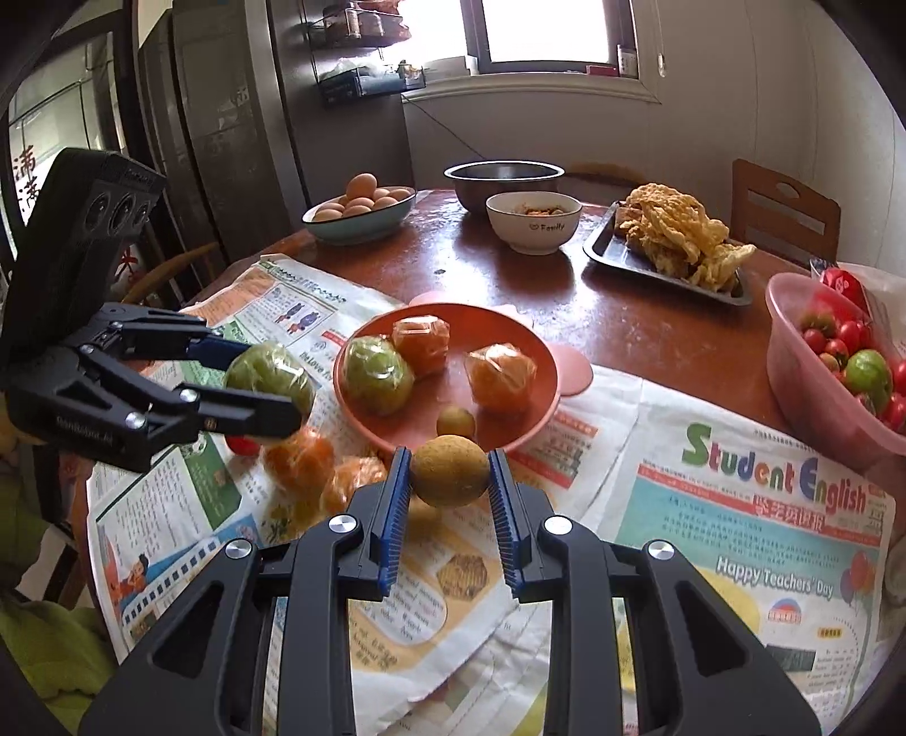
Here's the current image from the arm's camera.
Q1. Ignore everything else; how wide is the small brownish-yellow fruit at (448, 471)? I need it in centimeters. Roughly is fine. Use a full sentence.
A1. The width of the small brownish-yellow fruit at (448, 471) is 3 centimeters.

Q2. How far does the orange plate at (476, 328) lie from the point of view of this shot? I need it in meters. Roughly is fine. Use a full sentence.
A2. The depth of the orange plate at (476, 328) is 0.26 meters.

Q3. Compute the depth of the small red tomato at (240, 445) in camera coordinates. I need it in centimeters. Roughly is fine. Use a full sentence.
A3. The small red tomato at (240, 445) appears at a camera distance of 20 centimeters.

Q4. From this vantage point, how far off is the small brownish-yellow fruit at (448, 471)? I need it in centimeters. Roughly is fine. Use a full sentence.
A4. From where the picture was taken, the small brownish-yellow fruit at (448, 471) is about 11 centimeters away.

